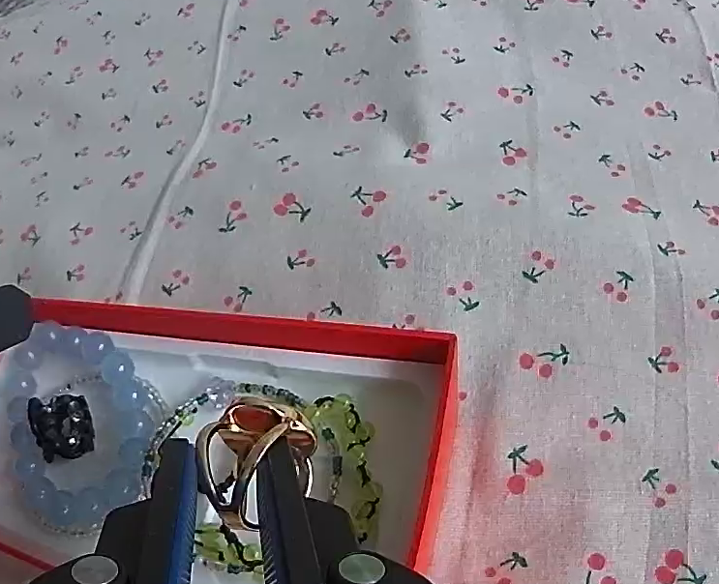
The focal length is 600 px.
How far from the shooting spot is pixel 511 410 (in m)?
0.203

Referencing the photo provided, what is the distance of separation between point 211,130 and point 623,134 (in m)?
0.224

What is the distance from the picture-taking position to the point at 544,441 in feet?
0.635

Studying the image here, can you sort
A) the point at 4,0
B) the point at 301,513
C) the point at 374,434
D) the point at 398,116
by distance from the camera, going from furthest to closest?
the point at 4,0 → the point at 398,116 → the point at 374,434 → the point at 301,513

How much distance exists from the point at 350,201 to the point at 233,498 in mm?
146

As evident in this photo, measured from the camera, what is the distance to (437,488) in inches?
5.75

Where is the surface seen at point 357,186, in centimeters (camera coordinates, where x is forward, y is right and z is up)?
(26.0, 0.0, 4.6)

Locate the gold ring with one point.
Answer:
[255,447]

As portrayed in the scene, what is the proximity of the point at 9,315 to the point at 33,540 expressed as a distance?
0.075 m

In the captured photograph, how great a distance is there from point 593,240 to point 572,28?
147 mm

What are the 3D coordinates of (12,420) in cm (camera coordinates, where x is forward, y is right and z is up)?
(18.5, -12.3, -4.7)

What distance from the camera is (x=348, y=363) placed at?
0.588ft

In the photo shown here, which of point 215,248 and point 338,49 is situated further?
point 338,49

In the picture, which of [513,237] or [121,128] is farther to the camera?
[121,128]

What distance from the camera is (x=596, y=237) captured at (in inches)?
8.97

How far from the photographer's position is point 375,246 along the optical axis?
0.244 metres

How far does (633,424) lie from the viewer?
0.190 m

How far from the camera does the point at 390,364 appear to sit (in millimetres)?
176
